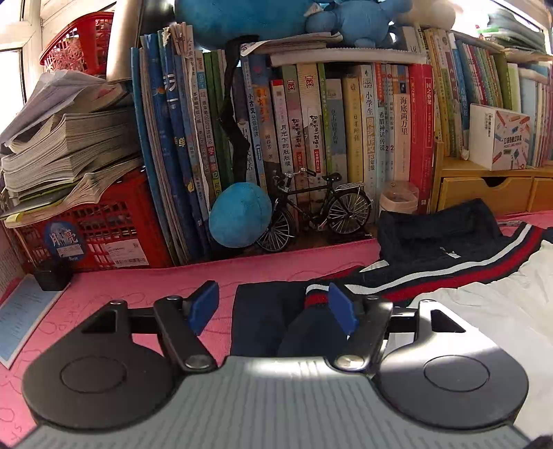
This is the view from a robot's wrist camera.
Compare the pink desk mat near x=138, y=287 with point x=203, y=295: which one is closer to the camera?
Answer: point x=203, y=295
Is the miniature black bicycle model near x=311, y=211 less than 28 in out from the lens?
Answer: Yes.
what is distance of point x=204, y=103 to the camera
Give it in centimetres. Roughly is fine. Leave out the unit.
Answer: 26
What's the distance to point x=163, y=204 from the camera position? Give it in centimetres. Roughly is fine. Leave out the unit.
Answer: 29
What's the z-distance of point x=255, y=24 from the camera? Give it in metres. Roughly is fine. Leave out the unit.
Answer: 0.23
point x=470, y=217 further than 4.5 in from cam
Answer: Yes.
